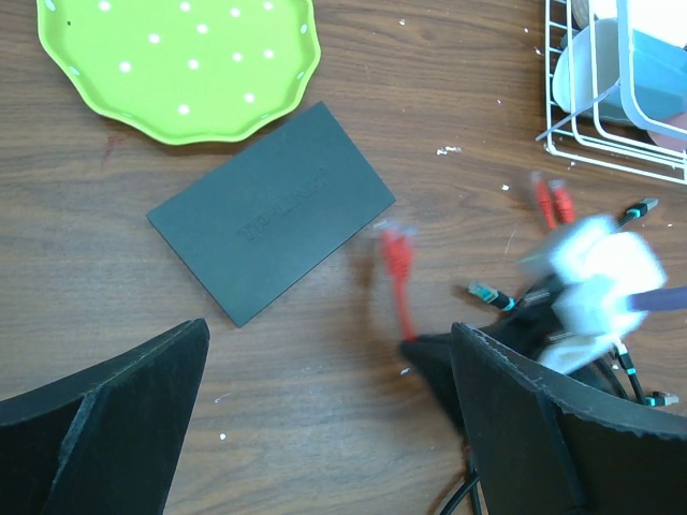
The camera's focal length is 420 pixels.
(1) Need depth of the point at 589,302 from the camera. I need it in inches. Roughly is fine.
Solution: The point at 589,302 sits about 6 inches away.
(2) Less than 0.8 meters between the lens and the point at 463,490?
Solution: yes
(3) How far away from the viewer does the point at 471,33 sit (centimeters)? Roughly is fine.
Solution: About 42 centimeters from the camera.
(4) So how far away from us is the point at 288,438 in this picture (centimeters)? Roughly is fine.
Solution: Estimated at 31 centimeters.
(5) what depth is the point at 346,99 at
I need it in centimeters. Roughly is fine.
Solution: 36 centimeters from the camera.
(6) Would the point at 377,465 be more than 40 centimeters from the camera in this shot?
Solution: no
